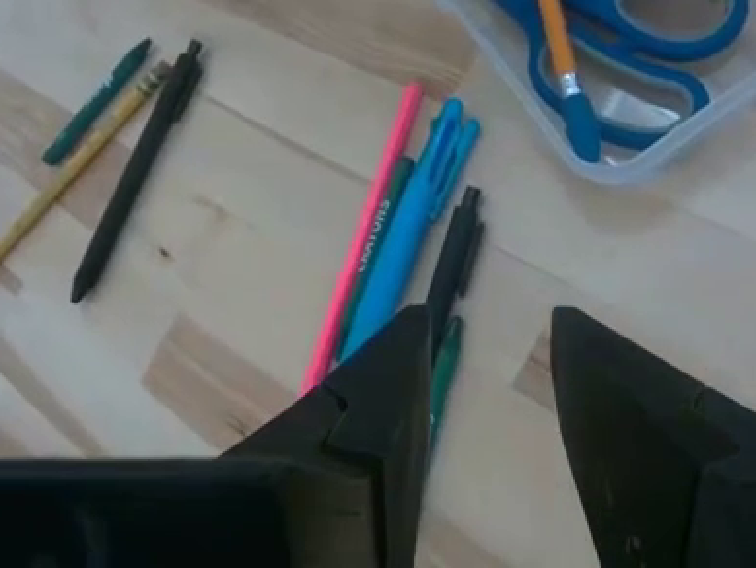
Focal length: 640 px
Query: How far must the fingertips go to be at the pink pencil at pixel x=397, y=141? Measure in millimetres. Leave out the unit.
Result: 170
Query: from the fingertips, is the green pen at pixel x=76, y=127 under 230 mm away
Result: no
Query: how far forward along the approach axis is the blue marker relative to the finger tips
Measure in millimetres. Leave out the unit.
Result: 155
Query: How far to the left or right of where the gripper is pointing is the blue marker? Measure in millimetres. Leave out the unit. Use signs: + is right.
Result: -2
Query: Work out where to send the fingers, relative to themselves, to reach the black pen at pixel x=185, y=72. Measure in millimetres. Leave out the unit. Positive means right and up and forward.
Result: (-135, 14, 228)
